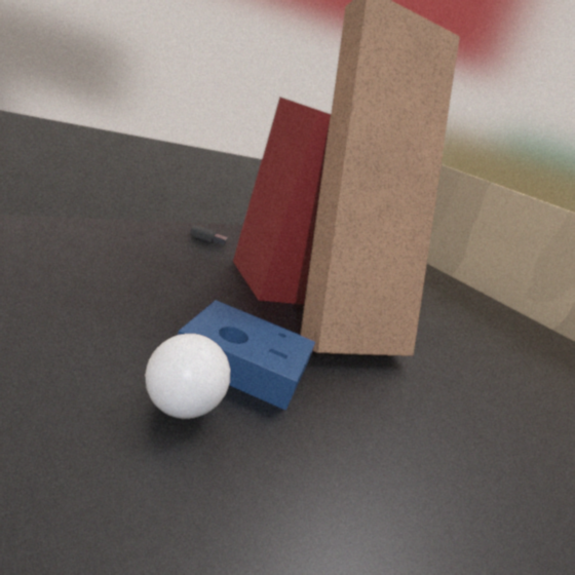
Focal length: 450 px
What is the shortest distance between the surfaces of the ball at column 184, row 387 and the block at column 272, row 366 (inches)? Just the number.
0.5
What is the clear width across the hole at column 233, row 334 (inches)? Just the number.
0.7
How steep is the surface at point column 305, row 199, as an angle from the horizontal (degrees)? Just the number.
90
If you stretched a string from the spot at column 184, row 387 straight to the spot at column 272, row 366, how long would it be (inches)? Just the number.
2.4
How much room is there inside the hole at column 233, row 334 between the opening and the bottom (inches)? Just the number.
0.4
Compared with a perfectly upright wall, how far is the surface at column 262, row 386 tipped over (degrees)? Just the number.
0
